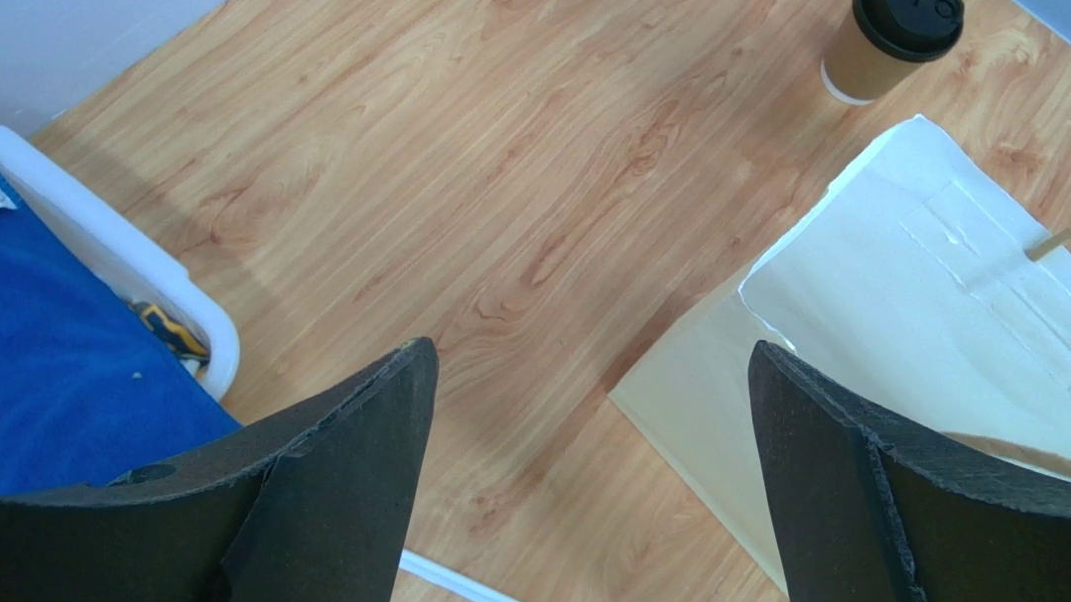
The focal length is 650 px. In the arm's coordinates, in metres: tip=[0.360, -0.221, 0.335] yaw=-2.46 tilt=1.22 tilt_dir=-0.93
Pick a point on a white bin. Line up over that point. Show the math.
White bin: pixel (176, 297)
Spot straight below the gripper: (543, 462)
Gap right in the picture: about -0.208 m
Gap up in the picture: about 0.075 m
Picture right, in the arm's axes = (cos(yaw), sin(yaw)) = (cos(-2.46), sin(-2.46)) = (-0.777, -0.630)
Picture up, in the arm's axes = (-sin(yaw), cos(yaw)) = (0.630, -0.777)
Move = gap right * picture right + gap up * picture up = -0.208 * (-0.777, -0.630) + 0.075 * (0.630, -0.777) = (0.209, 0.073) m
Target = tip + move = (0.360, -0.221) + (0.209, 0.073) = (0.569, -0.148) m
Distance to move = sqrt(0.209^2 + 0.073^2) = 0.221 m
Lined up before the move (within 0.02 m)? 0.221 >= 0.02, so no
